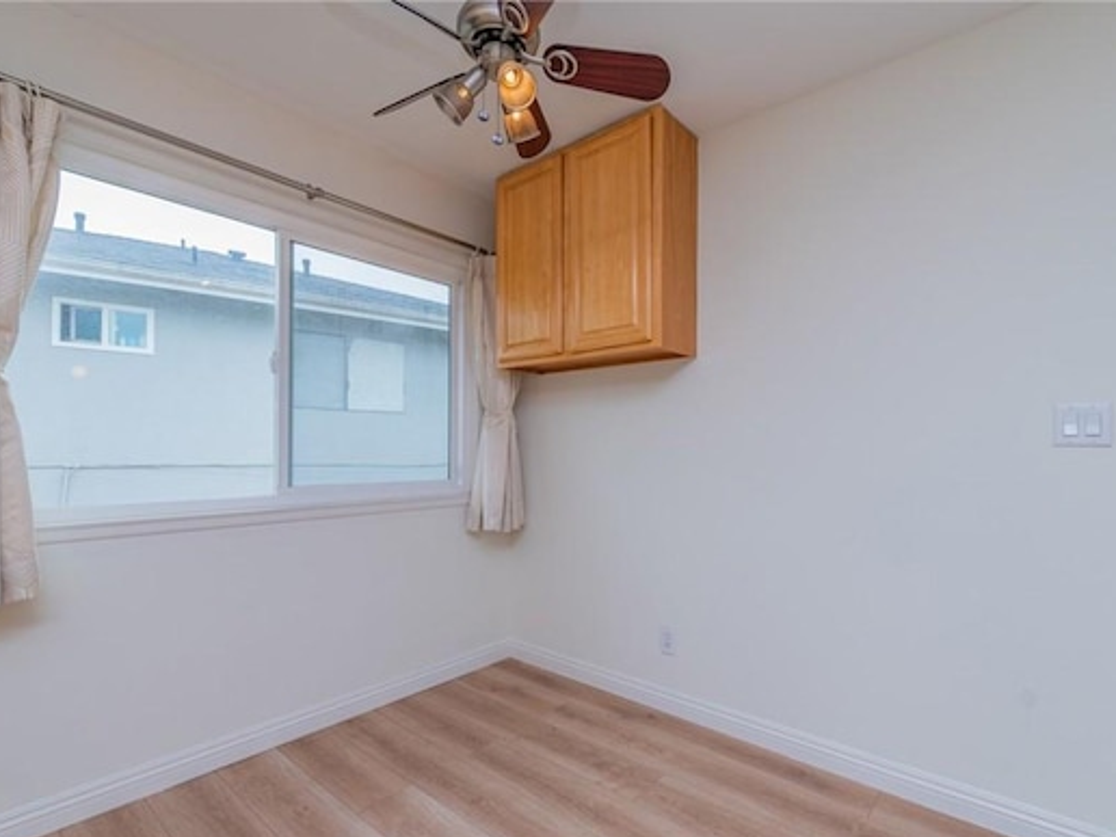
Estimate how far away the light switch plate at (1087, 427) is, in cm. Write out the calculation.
Opposite edges: (1053, 424), (1112, 424)
Actual size ≈ 16.9 cm
Apparent size = 1112 - 1053 = 59 px
Focal length ≈ 550 px
Distance from the camera = focal length × actual size / apparent size = 550 × 16.9 / 59 = 157.5 cm
